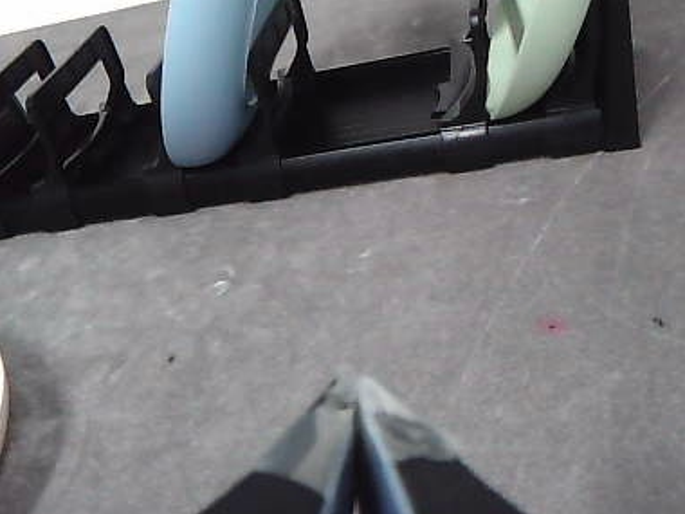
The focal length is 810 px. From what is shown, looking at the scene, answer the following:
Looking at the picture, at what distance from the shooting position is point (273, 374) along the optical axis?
32.2 centimetres

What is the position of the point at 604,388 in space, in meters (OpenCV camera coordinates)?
(0.087, 0.044, 0.271)

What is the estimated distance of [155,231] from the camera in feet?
1.429

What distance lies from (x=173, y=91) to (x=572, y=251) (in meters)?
0.183

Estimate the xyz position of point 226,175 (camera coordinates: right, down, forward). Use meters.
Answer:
(-0.061, -0.043, 0.427)

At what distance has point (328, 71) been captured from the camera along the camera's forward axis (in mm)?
500

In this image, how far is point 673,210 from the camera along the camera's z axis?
33.3cm

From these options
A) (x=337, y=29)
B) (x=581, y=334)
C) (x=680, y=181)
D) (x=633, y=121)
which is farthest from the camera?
(x=337, y=29)

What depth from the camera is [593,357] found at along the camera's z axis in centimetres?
28.3

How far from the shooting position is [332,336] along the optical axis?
1.083 feet

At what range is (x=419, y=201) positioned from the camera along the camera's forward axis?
39.2 cm

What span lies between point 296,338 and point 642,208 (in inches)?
6.10

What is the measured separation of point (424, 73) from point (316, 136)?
7.8 cm

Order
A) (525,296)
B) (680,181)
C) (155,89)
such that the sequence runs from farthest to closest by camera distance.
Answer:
(155,89) > (680,181) > (525,296)

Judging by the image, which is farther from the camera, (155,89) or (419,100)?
(419,100)

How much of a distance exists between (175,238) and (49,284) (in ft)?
0.222

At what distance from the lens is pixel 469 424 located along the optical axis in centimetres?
27.5

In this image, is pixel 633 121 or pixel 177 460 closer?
pixel 177 460

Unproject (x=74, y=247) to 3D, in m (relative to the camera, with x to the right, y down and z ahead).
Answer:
(-0.145, -0.005, 0.444)

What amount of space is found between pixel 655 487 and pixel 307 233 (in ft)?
0.677

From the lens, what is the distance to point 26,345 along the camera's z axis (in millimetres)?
384

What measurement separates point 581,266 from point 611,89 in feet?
0.317

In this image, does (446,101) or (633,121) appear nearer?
(633,121)
